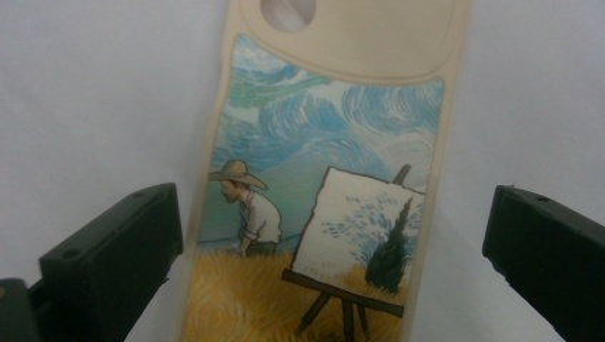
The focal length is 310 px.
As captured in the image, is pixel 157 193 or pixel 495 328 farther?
pixel 495 328

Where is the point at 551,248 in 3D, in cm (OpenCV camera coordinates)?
(5.4, 1.7, 6.7)

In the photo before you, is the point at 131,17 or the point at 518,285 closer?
the point at 518,285

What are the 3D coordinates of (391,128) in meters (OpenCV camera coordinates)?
(0.030, -0.014, 0.105)

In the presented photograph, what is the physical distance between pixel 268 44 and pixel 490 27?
0.09 m

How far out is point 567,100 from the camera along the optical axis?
4.93 inches

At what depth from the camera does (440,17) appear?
0.11m

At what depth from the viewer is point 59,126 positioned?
0.11 meters

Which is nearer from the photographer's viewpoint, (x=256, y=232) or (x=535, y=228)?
(x=535, y=228)

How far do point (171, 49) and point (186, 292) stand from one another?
86 mm

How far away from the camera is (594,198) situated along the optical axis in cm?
12.6

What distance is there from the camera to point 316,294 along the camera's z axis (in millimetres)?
100

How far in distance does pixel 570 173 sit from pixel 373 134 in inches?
3.51

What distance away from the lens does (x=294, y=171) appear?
99 millimetres

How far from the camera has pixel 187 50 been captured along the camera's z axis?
0.11 m

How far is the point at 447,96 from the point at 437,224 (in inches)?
1.94

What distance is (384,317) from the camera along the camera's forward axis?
103mm
